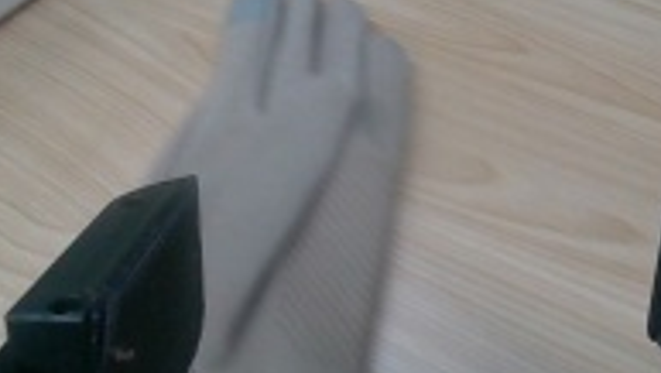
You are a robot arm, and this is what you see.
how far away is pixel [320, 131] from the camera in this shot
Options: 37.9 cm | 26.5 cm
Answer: 26.5 cm
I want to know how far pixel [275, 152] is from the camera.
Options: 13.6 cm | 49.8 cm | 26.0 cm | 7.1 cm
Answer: 26.0 cm
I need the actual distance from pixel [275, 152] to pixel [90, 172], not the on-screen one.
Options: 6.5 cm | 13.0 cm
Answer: 6.5 cm
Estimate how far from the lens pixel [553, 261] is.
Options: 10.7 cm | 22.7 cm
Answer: 22.7 cm
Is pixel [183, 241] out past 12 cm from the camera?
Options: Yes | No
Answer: No
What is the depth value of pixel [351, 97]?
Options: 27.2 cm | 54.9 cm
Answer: 27.2 cm
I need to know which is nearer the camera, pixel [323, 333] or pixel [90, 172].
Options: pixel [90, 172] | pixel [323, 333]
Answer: pixel [323, 333]
